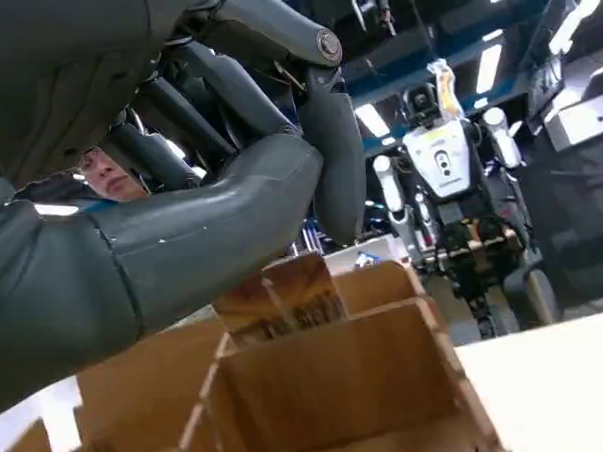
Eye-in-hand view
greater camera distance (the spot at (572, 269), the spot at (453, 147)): spot at (453, 147)
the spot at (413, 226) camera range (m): 2.10
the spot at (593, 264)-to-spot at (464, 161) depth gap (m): 0.66
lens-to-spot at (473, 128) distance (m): 1.93
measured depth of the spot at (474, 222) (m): 1.94
